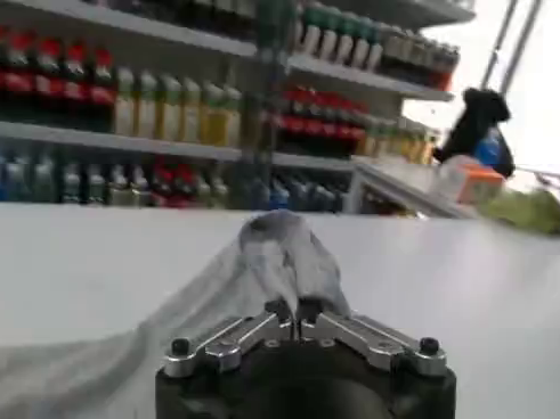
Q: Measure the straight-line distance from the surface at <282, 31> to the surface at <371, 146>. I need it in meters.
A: 0.662 m
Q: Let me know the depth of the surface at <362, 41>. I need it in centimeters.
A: 146.7 cm
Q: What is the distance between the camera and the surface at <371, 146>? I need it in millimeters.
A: 1626 mm
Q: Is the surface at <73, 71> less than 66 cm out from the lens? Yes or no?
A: no
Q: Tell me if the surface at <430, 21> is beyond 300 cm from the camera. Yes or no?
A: no
